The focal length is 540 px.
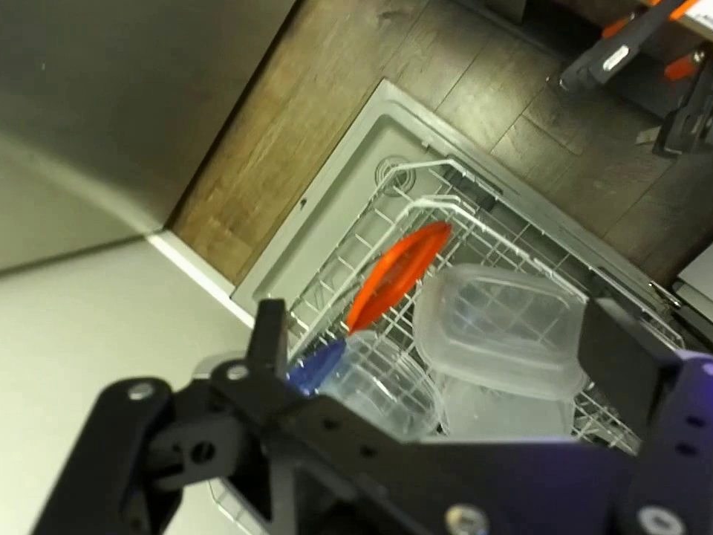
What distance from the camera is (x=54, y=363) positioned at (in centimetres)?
89.6

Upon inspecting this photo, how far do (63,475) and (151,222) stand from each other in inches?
52.96

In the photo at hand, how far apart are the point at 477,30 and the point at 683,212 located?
0.58m

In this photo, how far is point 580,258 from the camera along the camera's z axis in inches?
40.64

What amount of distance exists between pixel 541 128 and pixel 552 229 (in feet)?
0.92

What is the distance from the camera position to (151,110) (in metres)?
0.99

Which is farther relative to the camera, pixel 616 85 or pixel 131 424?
pixel 616 85

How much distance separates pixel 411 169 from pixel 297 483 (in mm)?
1022

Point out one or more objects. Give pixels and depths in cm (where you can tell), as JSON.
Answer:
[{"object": "blue lid", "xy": [318, 366], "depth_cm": 73.9}, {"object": "clear round bowl", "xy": [383, 383]}, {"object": "frosted clear container", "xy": [498, 328]}, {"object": "orange-red lid", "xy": [398, 277]}]

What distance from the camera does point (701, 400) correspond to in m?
0.10

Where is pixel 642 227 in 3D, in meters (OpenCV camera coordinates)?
(0.609, -0.086, 1.191)

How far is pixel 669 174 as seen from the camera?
3.806 feet

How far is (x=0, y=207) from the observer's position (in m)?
0.80

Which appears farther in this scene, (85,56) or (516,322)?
(85,56)

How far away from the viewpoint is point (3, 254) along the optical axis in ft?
2.92

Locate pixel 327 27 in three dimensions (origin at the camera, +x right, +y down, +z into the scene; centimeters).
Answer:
(-6.9, -55.9, 126.7)

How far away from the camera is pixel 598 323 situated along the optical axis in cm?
15.4

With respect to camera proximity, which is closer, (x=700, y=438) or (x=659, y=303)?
(x=700, y=438)
